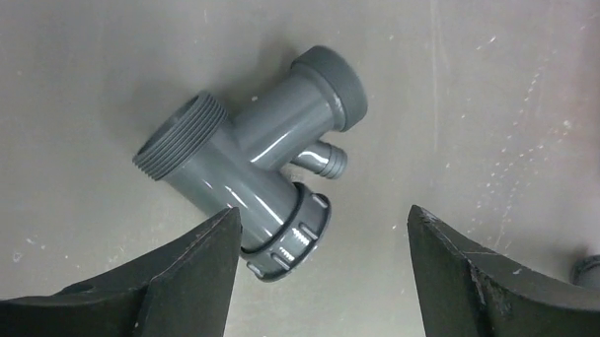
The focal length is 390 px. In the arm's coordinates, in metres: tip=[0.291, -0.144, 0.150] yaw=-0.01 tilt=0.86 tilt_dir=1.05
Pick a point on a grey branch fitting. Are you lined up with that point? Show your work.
Grey branch fitting: at (222, 162)
Spot straight below the gripper: (254, 184)
Offset right in the picture ≈ -0.017 m
Offset up in the picture ≈ 0.014 m
Picture right, in the arm's axes = (cos(yaw), sin(yaw)) = (cos(-0.01), sin(-0.01)) = (1.000, -0.010)
Picture up, in the arm's axes = (-sin(yaw), cos(yaw)) = (0.010, 1.000)
Move = offset right × picture right + offset up × picture up = -0.017 × (1.000, -0.010) + 0.014 × (0.010, 1.000) = (-0.017, 0.014) m
New position = tip + move = (0.291, -0.144) + (-0.017, 0.014) = (0.274, -0.130) m
Length of the move = √((-0.017)² + 0.014²) = 0.022 m
Lined up (within 0.02 m)? 0.022 ≥ 0.02, so no
